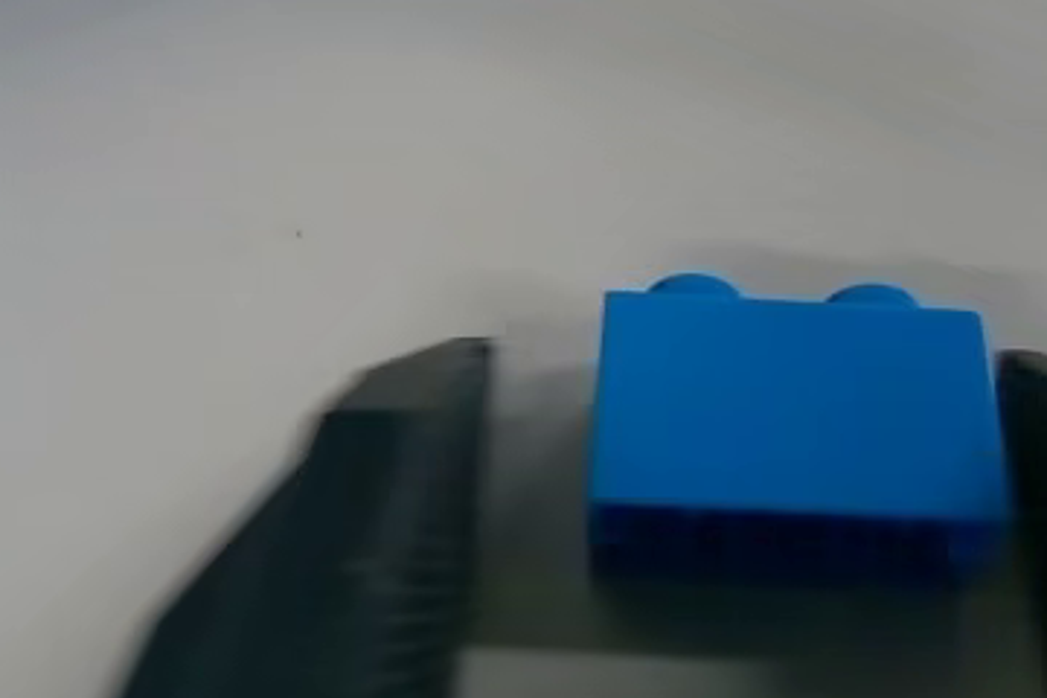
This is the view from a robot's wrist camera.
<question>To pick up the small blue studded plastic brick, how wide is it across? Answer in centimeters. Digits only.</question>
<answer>3.1</answer>
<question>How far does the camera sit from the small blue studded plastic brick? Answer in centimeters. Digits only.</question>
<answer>8.8</answer>
